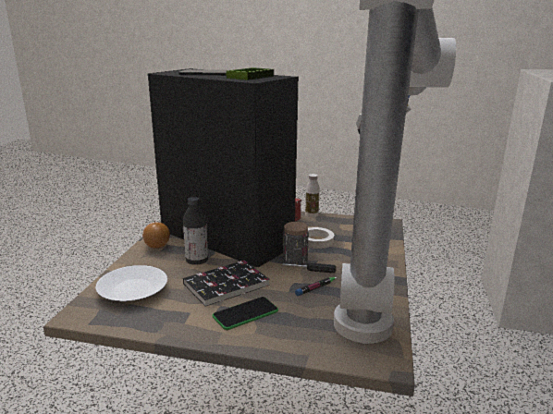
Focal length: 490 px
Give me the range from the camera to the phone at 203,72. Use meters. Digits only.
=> 1.36
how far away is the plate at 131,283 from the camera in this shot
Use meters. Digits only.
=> 1.27
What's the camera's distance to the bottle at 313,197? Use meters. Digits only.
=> 1.69
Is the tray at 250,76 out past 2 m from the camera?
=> no
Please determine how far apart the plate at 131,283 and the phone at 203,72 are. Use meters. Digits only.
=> 0.61
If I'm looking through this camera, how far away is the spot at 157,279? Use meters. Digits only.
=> 1.27
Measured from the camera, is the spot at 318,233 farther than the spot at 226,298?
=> yes
